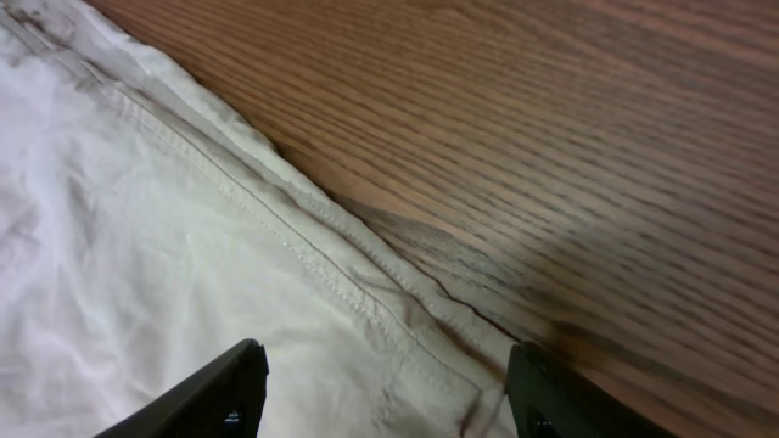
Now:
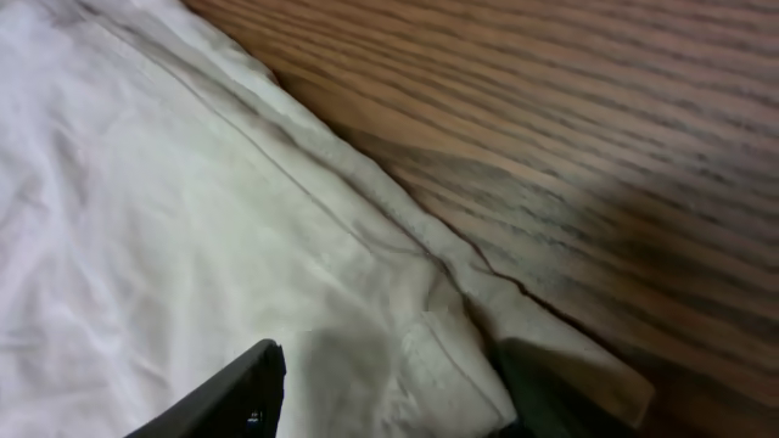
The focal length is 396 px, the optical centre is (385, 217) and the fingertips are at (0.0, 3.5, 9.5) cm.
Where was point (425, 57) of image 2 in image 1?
[392, 144]
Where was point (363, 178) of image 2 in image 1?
[352, 233]
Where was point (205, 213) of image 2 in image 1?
[206, 254]
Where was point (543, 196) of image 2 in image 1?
[474, 253]
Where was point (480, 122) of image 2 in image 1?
[431, 196]
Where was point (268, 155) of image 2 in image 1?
[276, 214]
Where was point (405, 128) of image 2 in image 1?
[376, 196]
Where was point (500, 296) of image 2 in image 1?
[460, 317]
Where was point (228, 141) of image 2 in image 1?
[238, 200]
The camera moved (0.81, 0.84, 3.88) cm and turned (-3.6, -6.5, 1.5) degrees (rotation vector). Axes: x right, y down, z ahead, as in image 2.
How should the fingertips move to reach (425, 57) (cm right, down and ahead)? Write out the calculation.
Same point in image 1: (392, 144)
Lens distortion: small
With the camera's turn undone = (392, 144) rotated by (3.6, 6.5, -1.5) degrees = (435, 116)
Parallax in y = 116 - 57 = 59 px
Pixels from centre = 116 - 217 = -101 px
Depth = (focal length * move down - pixels from centre * move ahead) / parallax = (396 * 0.84 - (-101) * 3.88) / 59 = (332.64 - (-391.88)) / 59 = 724.52 / 59 = 12.3 cm
Right of the camera = (x - centre x) * depth / focal length = (425 - 385) * 12.3 / 396 = 1.2 cm
Down from the camera = (y - centre y) * depth / focal length = (57 - 217) * 12.3 / 396 = -5.0 cm
From the fingertips = (right, down, depth) - fingertips = (1.2, -5.0, 12.3) - (0.0, 3.5, 9.5) = (1.2, -8.5, 2.8) cm
Between the fingers? no
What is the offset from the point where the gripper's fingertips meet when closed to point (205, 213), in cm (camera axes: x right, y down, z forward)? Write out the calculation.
Same point in image 1: (206, 254)
Lens distortion: small
With the camera's turn undone = (206, 254) rotated by (3.6, 6.5, -1.5) degrees = (259, 232)
Parallax in x = 259 - 205 = 54 px
Pixels from centre = 259 - 385 = -126 px
Depth = (focal length * move right - pixels from centre * move ahead) / parallax = (396 * 0.81 - (-126) * 3.88) / 54 = (320.76 - (-488.88)) / 54 = 809.64 / 54 = 15.0 cm
Right of the camera = (x - centre x) * depth / focal length = (205 - 385) * 15.0 / 396 = -6.8 cm
Down from the camera = (y - centre y) * depth / focal length = (213 - 217) * 15.0 / 396 = -0.2 cm
From the fingertips = (right, down, depth) - fingertips = (-6.8, -0.2, 15.0) - (0.0, 3.5, 9.5) = (-6.8, -3.7, 5.5) cm
Between the fingers? no
